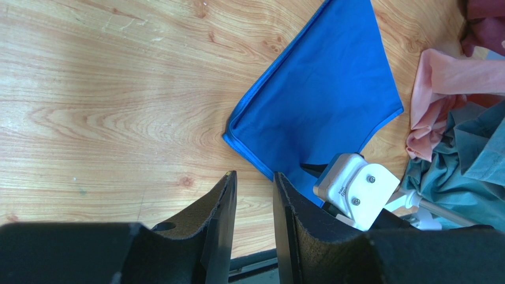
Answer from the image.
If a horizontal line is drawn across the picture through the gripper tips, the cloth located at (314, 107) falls above it.
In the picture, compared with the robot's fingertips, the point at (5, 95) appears higher.
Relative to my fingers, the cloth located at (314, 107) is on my right.
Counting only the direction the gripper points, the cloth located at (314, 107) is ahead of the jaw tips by 17.4 centimeters.
